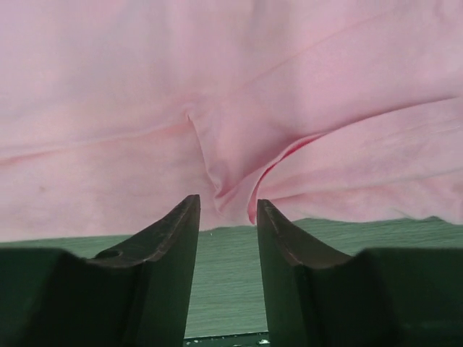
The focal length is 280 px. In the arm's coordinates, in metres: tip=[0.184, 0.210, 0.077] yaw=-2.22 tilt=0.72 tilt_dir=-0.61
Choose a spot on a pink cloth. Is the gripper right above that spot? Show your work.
Pink cloth: pixel (319, 108)
Where the gripper would land: (232, 182)
Gap right in the image ≈ 0.064 m
Gap up in the image ≈ 0.056 m
Image right, in the arm's axes = (cos(yaw), sin(yaw)) = (cos(-2.22), sin(-2.22)) = (-0.605, -0.797)
Image up, in the arm's axes = (-sin(yaw), cos(yaw)) = (0.797, -0.605)
Move = gap right · image right + gap up · image up = 0.064 · (-0.605, -0.797) + 0.056 · (0.797, -0.605) = (0.006, -0.085) m
New position = tip + move = (0.184, 0.210) + (0.006, -0.085) = (0.190, 0.125) m
Length of the move = √(0.006² + (-0.085)²) = 0.085 m
Lined up (within 0.02 m)? 0.085 ≥ 0.02, so no
